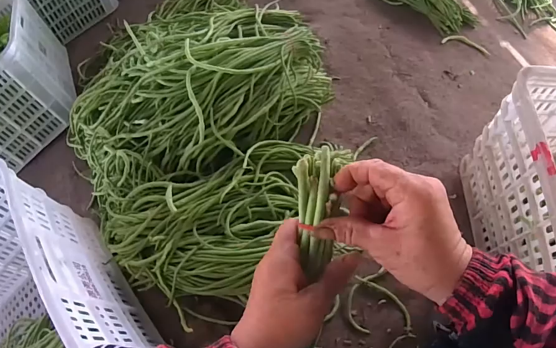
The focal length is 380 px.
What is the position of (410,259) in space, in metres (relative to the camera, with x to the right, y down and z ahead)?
(0.089, 0.057, 0.241)

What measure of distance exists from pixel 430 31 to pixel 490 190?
0.534m

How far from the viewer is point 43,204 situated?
1.999 feet

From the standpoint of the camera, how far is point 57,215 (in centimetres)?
64.9

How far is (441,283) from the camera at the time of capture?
0.236m

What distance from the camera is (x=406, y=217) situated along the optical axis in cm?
24.3

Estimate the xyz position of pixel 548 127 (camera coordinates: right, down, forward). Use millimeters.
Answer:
(518, -107, 605)

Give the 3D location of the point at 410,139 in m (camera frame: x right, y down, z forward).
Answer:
(0.287, -0.079, 0.802)

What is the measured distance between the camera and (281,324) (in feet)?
0.818

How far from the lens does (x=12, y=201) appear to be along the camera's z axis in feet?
1.608

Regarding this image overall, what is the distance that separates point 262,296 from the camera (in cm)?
26.4

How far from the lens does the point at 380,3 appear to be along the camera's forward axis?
0.991m

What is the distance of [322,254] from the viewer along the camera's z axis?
289 millimetres
